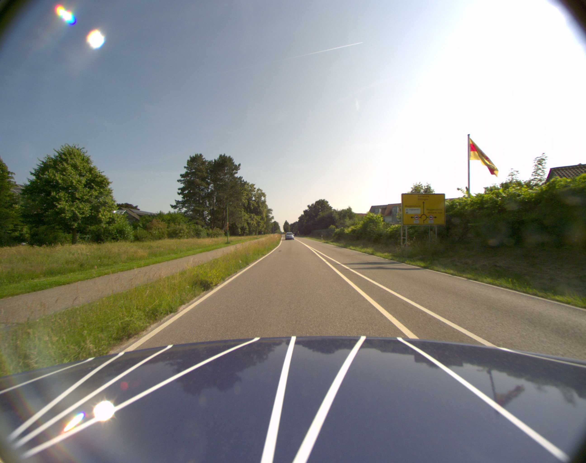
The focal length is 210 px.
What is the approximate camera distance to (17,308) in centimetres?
451

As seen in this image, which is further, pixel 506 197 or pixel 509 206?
pixel 506 197

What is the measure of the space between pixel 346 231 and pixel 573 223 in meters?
22.2

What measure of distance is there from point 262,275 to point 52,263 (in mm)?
8853

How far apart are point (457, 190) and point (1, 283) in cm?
2932

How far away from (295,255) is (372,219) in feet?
34.8

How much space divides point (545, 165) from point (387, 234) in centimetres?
954

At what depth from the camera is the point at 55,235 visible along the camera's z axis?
17587 mm

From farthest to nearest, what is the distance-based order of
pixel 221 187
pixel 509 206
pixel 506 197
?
pixel 221 187 > pixel 506 197 > pixel 509 206

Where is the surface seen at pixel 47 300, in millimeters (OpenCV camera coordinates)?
(-5949, 1616, 4968)

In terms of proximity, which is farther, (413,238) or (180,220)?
(180,220)

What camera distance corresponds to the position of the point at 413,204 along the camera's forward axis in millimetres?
11228

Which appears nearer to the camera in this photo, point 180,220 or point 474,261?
point 474,261

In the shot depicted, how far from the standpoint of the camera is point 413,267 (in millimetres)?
9496

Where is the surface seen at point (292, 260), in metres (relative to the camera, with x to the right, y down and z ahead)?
(-0.07, 1.54, 11.79)

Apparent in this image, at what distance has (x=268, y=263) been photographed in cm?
1109

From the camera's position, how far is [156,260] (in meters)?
11.3

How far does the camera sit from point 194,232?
113 feet

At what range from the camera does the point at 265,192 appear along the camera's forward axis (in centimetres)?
7172

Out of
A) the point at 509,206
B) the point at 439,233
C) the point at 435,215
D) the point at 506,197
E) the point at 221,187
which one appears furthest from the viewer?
the point at 221,187

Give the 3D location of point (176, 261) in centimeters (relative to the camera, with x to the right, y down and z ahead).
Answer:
(-663, 157, 1157)

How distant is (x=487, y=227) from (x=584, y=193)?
3.10m

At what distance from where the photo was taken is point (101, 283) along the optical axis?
6678 millimetres
